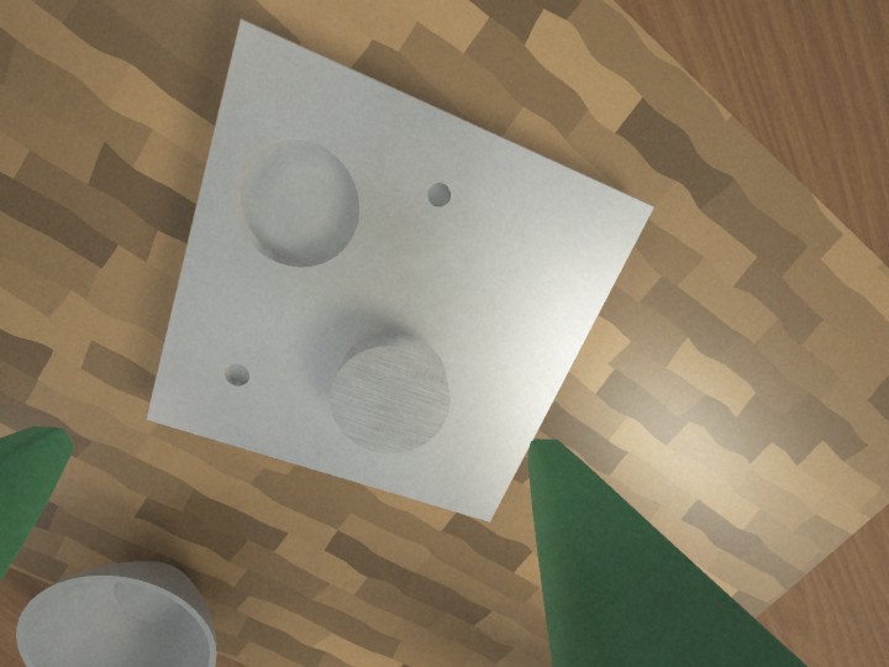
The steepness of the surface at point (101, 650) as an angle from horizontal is 51°.
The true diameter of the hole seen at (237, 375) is 1.2cm.
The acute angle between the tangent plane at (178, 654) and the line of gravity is 39°.
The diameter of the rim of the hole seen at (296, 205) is 5.4cm.
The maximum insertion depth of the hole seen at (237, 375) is 0.5cm.
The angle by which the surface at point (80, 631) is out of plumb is 39°.
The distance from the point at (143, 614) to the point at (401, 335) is 25.1cm.
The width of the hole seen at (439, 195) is 1.0cm.
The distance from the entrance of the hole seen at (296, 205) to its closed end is 1.1cm.
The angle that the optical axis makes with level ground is 71°.
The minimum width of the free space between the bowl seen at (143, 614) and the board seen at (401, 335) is 8.1cm.
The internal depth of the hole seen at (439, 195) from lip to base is 0.7cm.
